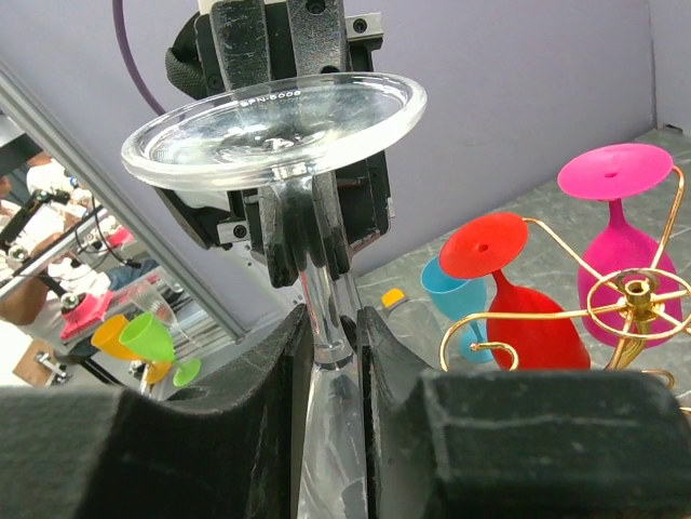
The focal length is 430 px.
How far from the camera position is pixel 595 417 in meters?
0.032

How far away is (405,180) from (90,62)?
1.918ft

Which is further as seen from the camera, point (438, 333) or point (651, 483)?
point (438, 333)

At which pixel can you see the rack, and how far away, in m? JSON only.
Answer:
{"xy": [637, 290], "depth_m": 0.257}

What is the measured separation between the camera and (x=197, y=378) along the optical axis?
946 mm

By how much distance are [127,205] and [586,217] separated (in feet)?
2.798

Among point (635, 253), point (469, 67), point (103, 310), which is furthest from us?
point (103, 310)

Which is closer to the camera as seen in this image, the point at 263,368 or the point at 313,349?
the point at 263,368

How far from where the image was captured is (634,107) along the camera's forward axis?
0.869m

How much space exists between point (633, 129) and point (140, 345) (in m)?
1.141

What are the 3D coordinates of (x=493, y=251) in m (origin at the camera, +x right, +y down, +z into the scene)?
(0.109, -0.004, 0.330)

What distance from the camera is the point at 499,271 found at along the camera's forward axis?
355 millimetres

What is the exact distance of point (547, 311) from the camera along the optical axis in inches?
14.24

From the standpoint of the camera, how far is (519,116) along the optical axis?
83.6 centimetres

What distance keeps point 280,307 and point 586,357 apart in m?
0.698

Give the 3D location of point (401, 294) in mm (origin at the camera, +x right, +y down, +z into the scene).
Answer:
(91, 73, 815)

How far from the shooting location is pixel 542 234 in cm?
79.1

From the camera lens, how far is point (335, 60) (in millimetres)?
170
